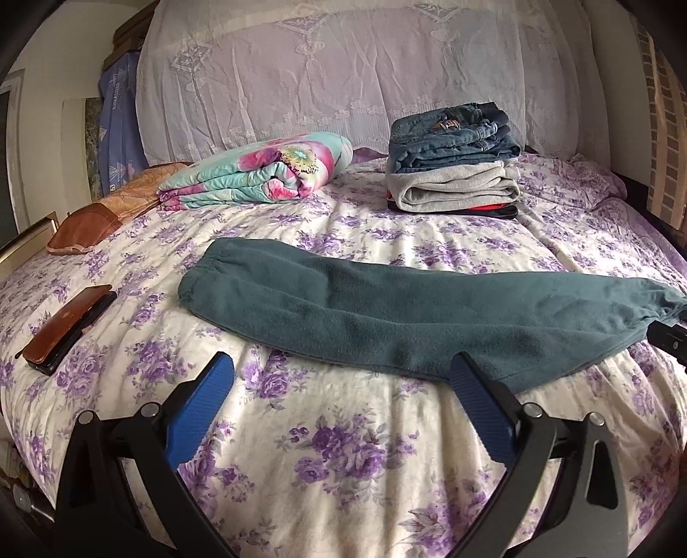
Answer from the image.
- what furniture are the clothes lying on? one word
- bed
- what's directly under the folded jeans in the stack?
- a folded grey garment
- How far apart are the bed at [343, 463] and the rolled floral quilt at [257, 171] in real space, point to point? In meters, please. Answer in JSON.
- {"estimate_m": 0.522}
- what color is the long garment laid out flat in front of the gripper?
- dark teal
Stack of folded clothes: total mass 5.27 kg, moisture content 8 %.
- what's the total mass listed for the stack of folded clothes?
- 5.27 kg
